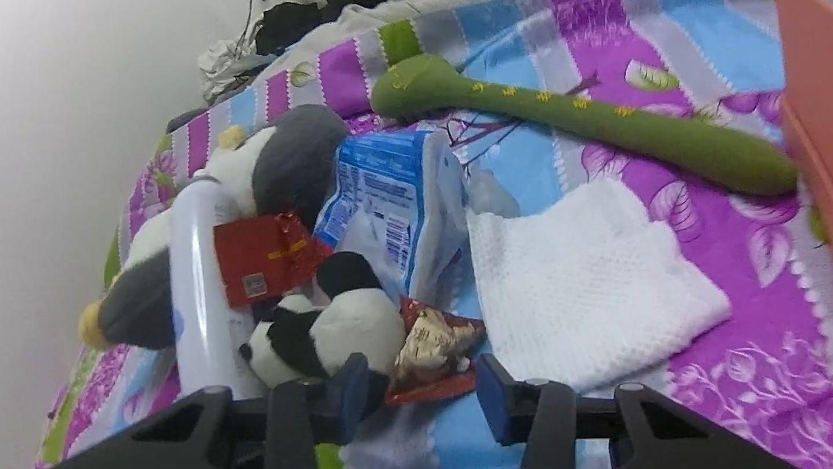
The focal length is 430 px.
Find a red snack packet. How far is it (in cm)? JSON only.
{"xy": [440, 340], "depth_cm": 20.8}
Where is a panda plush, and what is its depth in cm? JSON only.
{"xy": [304, 340], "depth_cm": 23.4}
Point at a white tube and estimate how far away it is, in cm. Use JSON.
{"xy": [211, 332], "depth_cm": 25.3}
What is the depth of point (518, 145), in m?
0.329
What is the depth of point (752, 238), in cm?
17.7
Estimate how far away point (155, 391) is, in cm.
35.8
